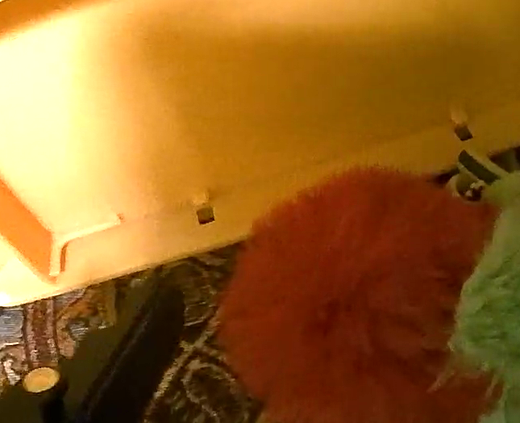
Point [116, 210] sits 16.3 centimeters from the camera.
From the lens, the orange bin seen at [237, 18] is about 11.4 centimeters away.
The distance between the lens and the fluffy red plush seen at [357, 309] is 9.9 centimeters.
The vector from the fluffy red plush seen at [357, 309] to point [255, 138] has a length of 7.0 centimeters.
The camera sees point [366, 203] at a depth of 11.4 centimeters.
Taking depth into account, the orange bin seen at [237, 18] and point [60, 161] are 6.8 centimeters apart.
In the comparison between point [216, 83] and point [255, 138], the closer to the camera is point [216, 83].
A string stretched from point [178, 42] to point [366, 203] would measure 6.0 centimeters.
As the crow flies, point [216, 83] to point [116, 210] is 6.0 centimeters.
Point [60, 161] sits 13.9 centimeters from the camera.
